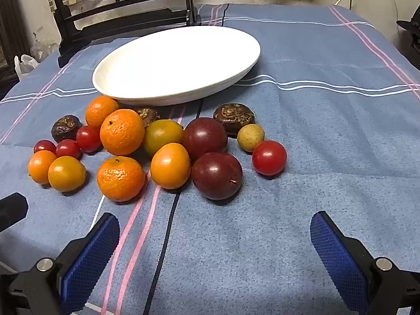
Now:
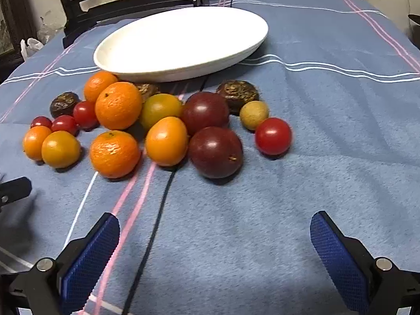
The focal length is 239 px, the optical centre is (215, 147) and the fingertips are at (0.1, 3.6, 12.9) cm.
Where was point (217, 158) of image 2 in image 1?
[219, 181]
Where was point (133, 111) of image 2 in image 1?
[137, 138]
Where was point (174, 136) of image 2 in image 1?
[177, 162]
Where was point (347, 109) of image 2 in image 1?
[337, 126]
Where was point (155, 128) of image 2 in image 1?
[159, 154]
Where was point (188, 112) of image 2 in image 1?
[189, 138]
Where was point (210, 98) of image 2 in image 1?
[208, 124]
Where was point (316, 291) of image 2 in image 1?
[314, 297]
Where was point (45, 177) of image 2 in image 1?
[51, 201]
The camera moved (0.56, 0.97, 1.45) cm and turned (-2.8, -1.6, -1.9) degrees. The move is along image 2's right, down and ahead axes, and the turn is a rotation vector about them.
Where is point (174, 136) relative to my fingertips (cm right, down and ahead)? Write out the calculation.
Same point in image 1: (177, 162)
Lens distortion: small
Without the rotation = (177, 162) rotated by (2.8, 1.6, 1.9) degrees = (184, 149)
Shift in y = 149 - 136 = 13 px
Pixels from centre = 149 - 147 = 2 px
Depth = (focal length * move down - pixels from centre * move ahead) / shift = (239 * 0.97 - 2 * 1.45) / 13 = (231.83 - 2.9) / 13 = 228.93 / 13 = 17.6 cm
Right of the camera = (x - centre x) * depth / focal length = (174 - 215) * 17.6 / 239 = -3.0 cm
Down from the camera = (y - centre y) * depth / focal length = (136 - 147) * 17.6 / 239 = -0.8 cm
Offset = (right, down, depth) - fingertips = (-3.0, -0.8, 17.6) - (0.1, 3.6, 12.9) = (-3.1, -4.4, 4.7) cm
Between the fingers? no
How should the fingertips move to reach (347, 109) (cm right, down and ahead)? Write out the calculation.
Same point in image 1: (337, 126)
Lens distortion: too large to triangulate
Depth by eye ≈ 21.7 cm
Right of the camera ≈ 13.6 cm
Down from the camera ≈ -3.9 cm
Offset = (right, down, depth) - fingertips = (13.6, -3.9, 21.7) - (0.1, 3.6, 12.9) = (13.5, -7.5, 8.8) cm
Between the fingers? no
